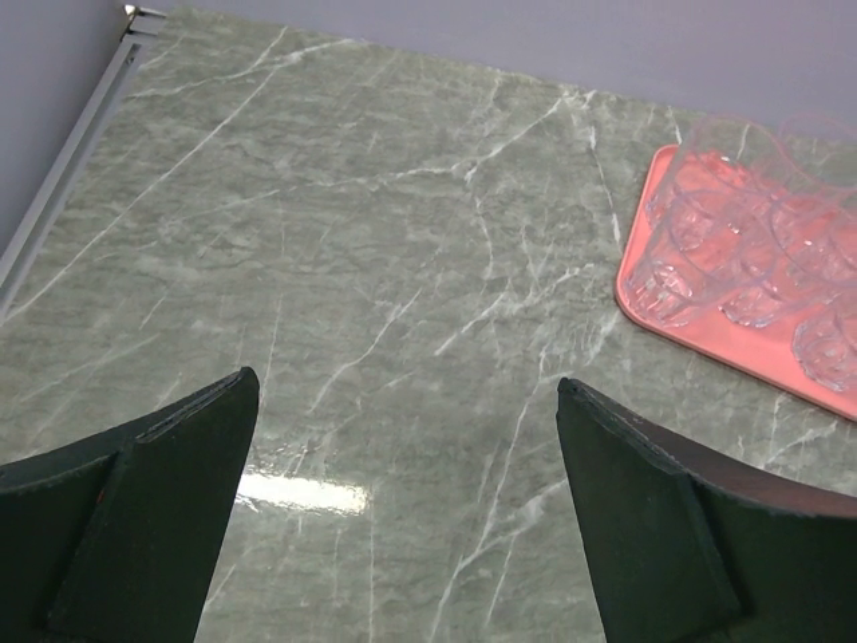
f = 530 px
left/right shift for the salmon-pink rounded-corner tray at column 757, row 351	28.4 cm right
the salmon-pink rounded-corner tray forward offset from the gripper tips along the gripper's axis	18.6 cm
